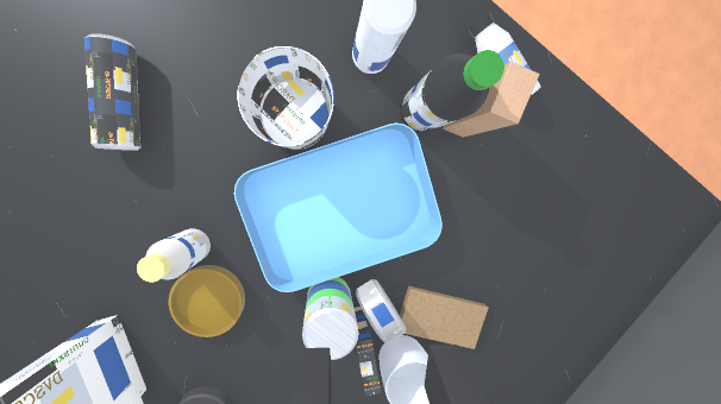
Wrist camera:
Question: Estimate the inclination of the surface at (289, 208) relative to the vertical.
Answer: 90 deg

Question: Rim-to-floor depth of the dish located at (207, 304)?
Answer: 17 mm

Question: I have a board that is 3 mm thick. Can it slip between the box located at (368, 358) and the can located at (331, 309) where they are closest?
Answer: yes

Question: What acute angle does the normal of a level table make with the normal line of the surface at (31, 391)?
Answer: 90 deg

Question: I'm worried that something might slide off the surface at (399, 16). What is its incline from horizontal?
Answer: 0 deg

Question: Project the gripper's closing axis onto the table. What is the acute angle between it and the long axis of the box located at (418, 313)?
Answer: 16 deg

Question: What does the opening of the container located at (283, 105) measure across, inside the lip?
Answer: 101 mm

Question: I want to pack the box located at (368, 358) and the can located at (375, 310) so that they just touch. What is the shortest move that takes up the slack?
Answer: 6 mm

